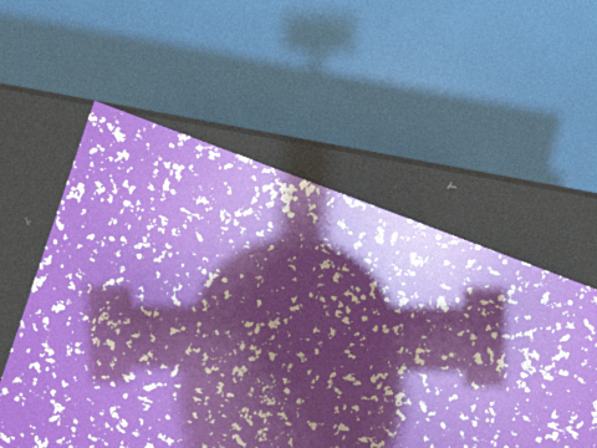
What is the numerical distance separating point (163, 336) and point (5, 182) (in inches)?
2.98

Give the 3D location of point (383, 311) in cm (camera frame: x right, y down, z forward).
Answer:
(2.9, 3.0, 25.3)

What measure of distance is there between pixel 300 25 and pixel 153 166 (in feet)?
2.963

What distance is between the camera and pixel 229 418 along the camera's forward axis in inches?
10.26

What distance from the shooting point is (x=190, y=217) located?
0.255 meters

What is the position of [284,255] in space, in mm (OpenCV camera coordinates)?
(-5, 11, 254)

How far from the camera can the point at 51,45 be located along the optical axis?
3.766ft

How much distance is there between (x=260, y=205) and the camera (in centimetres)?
25.3

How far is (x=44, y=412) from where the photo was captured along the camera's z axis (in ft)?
0.873

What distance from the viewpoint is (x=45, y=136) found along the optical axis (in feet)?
0.848

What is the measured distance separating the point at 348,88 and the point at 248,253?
0.892m

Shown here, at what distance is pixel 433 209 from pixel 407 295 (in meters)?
0.030

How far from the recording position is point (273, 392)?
0.848 feet

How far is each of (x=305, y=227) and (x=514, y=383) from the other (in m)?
0.088

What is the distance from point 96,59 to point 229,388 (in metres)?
0.977

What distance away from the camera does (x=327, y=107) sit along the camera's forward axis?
112.1 cm

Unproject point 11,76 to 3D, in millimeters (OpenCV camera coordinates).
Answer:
(-435, -224, 1157)

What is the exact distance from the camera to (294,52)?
111.8cm
